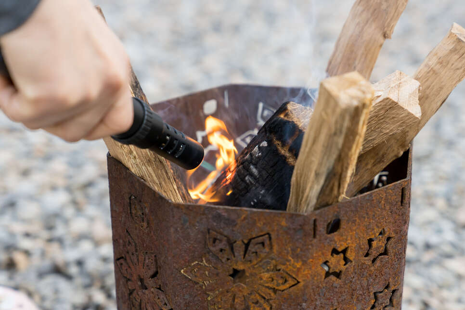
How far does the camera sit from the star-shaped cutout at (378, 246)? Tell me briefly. The distance between the lens and the star-shaped cutout at (378, 246) is 0.774 meters.
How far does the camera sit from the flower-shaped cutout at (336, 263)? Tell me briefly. The distance between the lens and the flower-shaped cutout at (336, 263) is 0.751 meters.
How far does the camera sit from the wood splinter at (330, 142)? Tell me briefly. The distance between the lens and the wood splinter at (330, 142) is 0.665 meters.
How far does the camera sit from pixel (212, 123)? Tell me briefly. The distance between the lens and pixel (212, 123) is 1.043 meters.
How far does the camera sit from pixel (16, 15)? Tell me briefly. The distance between the lens and pixel (16, 15) is 0.556 meters.
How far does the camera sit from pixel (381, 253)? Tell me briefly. The distance between the lens and pixel (381, 253) is 0.788 meters.
